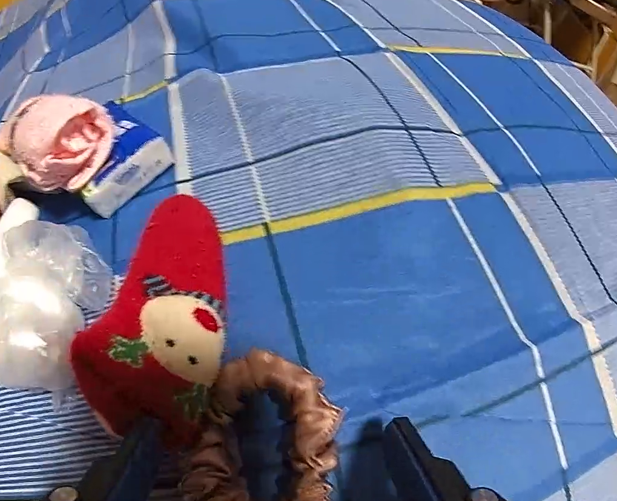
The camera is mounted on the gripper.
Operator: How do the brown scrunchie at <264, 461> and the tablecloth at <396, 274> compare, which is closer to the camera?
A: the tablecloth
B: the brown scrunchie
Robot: B
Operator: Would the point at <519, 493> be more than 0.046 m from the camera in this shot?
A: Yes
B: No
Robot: A
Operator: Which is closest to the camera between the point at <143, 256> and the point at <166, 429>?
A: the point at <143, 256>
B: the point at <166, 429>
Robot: B
